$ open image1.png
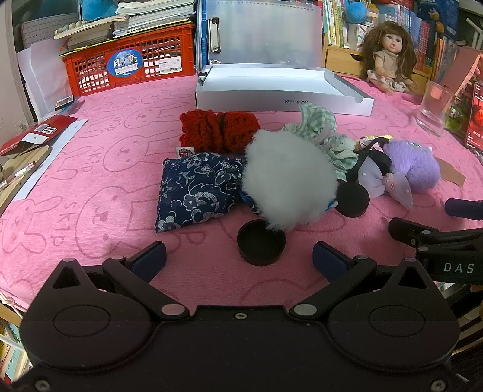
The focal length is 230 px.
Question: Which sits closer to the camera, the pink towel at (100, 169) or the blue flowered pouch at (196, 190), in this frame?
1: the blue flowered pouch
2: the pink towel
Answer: 1

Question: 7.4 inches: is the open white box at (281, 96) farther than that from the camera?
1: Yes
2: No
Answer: 1

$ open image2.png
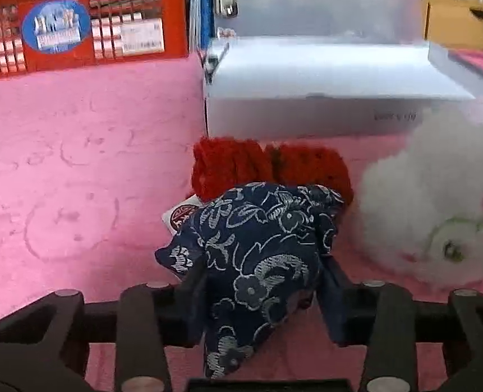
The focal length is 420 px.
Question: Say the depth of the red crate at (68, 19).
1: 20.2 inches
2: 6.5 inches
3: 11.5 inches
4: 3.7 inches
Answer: 1

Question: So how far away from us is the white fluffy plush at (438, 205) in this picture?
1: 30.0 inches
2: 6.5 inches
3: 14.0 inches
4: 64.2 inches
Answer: 2

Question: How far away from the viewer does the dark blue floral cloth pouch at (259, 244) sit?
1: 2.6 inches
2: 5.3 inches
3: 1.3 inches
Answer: 2

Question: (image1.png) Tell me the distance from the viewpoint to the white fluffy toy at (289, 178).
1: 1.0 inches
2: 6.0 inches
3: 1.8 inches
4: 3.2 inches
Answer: 2

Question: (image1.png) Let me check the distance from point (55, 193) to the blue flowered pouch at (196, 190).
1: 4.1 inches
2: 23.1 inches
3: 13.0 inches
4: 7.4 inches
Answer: 4

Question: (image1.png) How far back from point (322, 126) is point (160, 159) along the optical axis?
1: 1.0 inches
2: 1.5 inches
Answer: 2

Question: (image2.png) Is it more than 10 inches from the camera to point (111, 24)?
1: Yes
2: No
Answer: 1

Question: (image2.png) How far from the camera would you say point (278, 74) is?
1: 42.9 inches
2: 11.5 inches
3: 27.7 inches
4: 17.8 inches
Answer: 4

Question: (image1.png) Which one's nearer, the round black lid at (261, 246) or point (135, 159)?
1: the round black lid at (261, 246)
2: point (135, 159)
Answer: 1

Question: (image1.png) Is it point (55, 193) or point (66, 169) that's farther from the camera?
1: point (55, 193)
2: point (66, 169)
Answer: 2

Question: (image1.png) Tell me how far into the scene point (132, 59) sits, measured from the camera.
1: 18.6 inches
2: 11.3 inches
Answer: 1

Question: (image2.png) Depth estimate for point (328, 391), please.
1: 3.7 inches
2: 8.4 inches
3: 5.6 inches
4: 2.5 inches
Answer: 4

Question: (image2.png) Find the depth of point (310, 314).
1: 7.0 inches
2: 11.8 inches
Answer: 1

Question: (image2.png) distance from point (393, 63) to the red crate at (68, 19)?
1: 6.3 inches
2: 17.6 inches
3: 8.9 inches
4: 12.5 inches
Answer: 2

